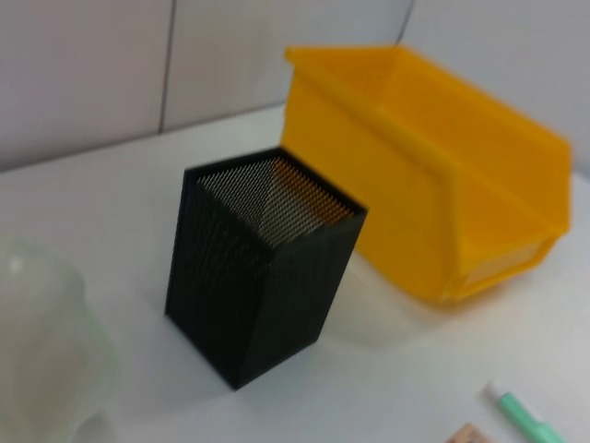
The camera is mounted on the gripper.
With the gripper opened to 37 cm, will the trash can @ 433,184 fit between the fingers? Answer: yes
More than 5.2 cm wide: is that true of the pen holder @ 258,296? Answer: yes
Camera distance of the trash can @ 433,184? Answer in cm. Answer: 36.5 cm
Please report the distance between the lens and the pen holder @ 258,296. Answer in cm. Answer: 27.5 cm
